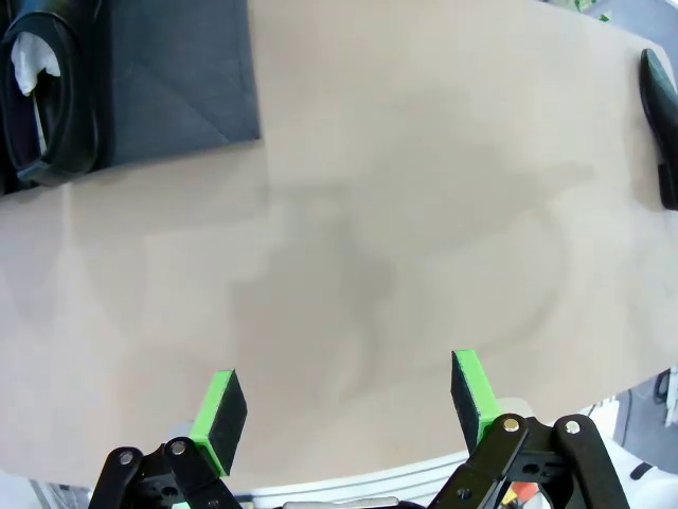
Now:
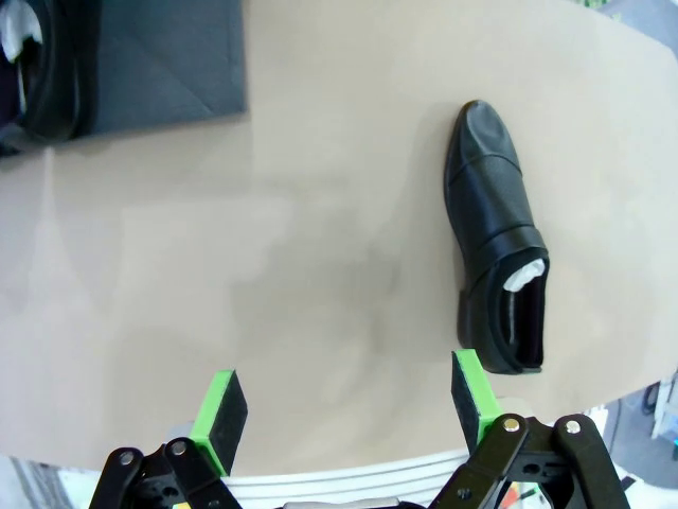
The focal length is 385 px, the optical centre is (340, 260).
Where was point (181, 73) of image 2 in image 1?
[196, 103]
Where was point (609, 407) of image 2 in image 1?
[620, 398]
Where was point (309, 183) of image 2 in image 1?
[323, 202]
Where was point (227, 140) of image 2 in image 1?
[241, 164]
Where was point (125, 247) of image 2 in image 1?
[148, 272]
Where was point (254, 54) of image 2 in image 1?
[262, 79]
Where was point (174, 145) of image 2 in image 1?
[190, 171]
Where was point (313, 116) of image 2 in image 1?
[322, 137]
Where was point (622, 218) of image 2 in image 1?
[621, 215]
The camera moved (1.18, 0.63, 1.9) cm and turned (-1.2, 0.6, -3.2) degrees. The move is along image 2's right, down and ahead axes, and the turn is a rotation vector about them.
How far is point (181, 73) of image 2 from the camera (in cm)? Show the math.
In image 1: (196, 103)
Lens distortion: too large to triangulate
Depth ~ 27.1 cm
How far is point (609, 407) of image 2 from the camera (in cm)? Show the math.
In image 1: (620, 398)
Lens distortion: too large to triangulate
Depth ~ 63.2 cm
